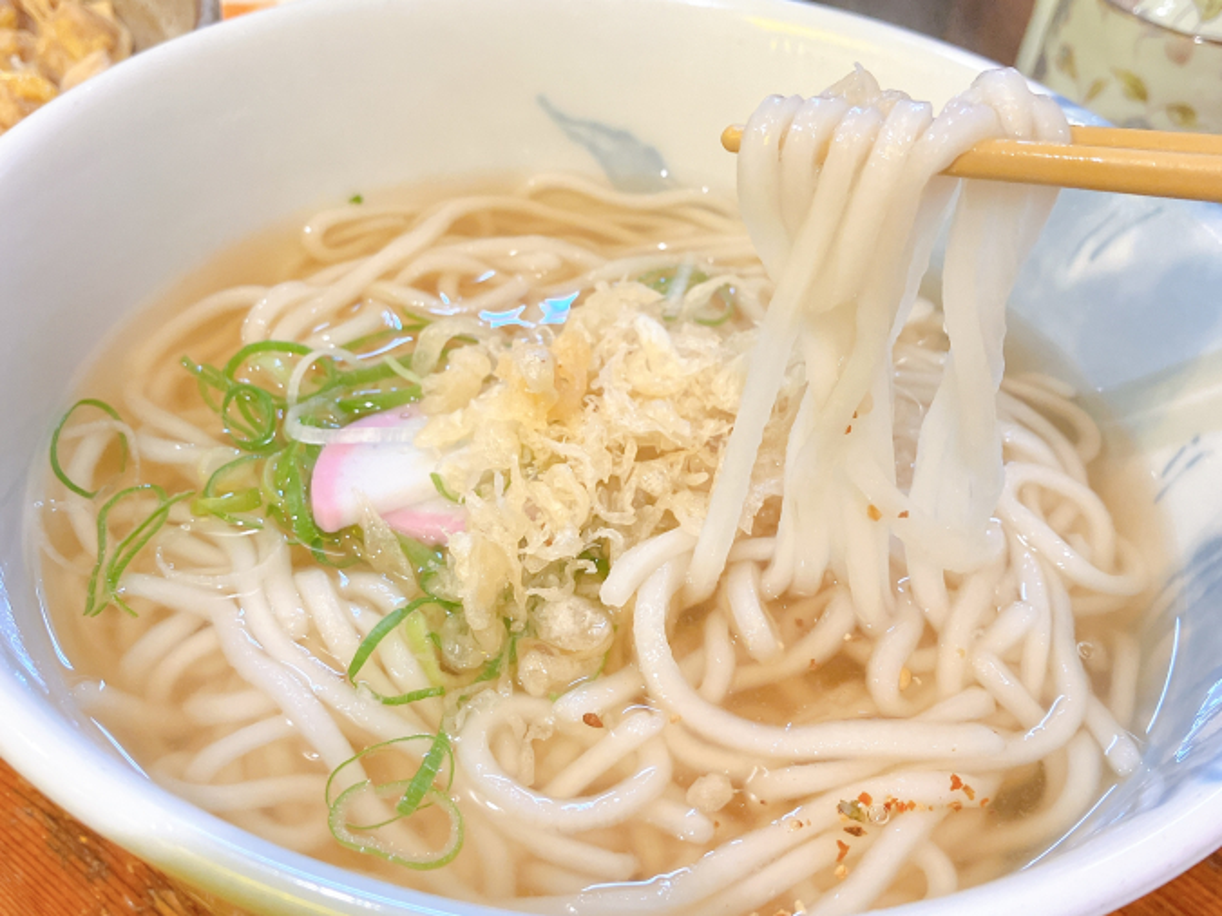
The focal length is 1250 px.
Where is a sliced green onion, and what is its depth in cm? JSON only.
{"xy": [404, 804], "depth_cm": 17.1}
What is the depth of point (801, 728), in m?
0.185
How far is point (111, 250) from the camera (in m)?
0.215
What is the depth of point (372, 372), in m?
0.225
